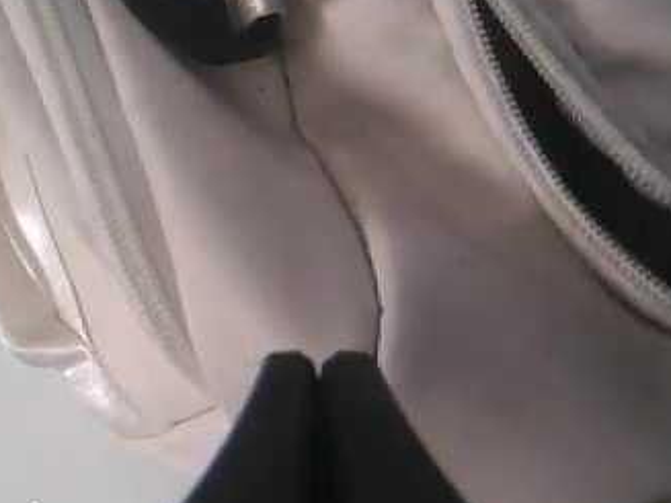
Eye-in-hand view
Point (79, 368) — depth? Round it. 12 in
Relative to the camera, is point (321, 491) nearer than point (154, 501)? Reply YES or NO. YES
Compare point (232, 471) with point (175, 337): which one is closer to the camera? Point (232, 471)
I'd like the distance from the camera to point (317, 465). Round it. 4 in
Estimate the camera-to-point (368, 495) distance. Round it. 3 in
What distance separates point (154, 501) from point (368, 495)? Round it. 10 in
